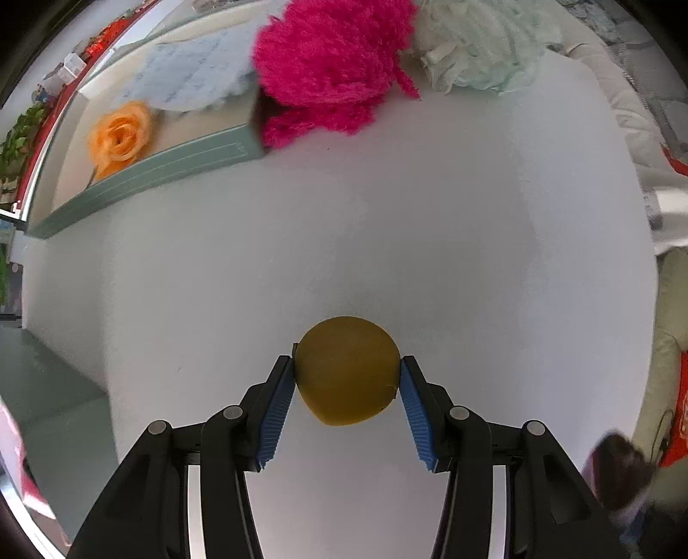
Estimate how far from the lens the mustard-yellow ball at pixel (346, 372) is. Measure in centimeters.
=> Approx. 11.9 centimeters
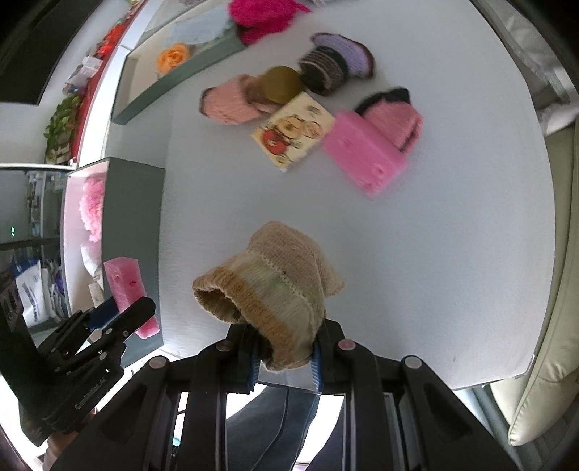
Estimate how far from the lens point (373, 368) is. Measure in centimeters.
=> Approx. 6.3 centimeters
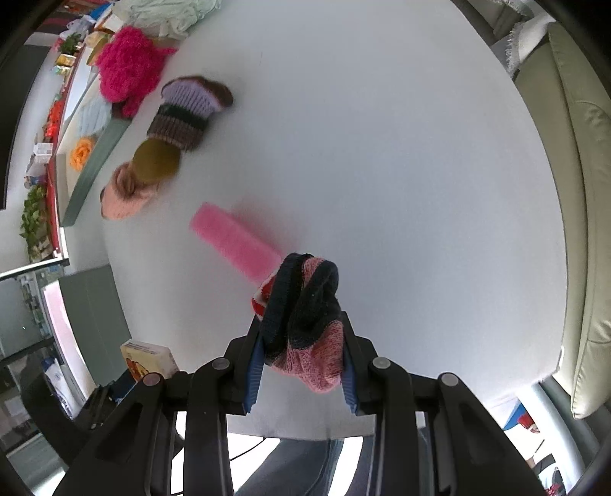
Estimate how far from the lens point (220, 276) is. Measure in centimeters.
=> Approx. 18.6 centimeters
